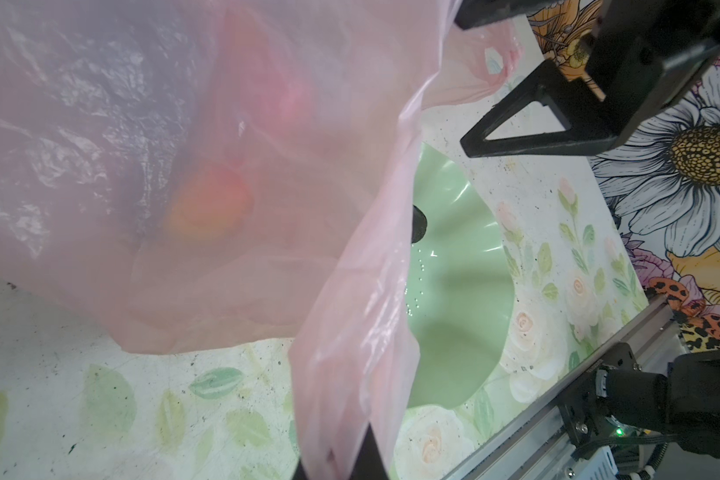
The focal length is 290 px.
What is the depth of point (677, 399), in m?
0.323
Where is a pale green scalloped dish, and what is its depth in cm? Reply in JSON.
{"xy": [453, 293], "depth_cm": 31.6}
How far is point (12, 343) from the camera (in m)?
0.184
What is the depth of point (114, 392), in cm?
19.8
